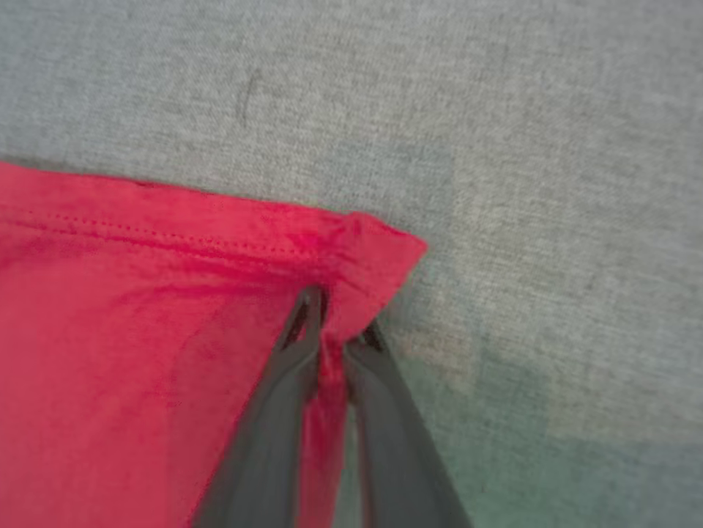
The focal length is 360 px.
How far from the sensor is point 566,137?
112 millimetres

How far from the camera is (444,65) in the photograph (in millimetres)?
116

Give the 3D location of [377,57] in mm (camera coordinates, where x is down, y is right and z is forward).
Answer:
(-67, 8, 118)

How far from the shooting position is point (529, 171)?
0.114 m

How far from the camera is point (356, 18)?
11.8 centimetres

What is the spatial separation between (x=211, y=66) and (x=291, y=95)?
0.033 meters

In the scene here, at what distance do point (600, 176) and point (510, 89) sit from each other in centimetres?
3.7

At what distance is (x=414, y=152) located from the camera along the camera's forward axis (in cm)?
11.8

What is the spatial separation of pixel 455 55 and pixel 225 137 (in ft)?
0.264

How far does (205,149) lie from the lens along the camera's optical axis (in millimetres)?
125

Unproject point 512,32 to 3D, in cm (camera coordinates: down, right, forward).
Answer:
(-7.1, 4.9, 11.3)

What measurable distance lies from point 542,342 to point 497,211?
0.139 ft

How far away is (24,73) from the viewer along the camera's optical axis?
0.413 feet

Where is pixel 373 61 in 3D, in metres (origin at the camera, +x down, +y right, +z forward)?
(-0.066, 0.007, 0.118)

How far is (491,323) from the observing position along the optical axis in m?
0.116

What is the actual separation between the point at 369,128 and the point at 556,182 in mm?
59

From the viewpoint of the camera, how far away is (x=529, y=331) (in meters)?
0.116

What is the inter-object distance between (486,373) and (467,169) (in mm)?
64
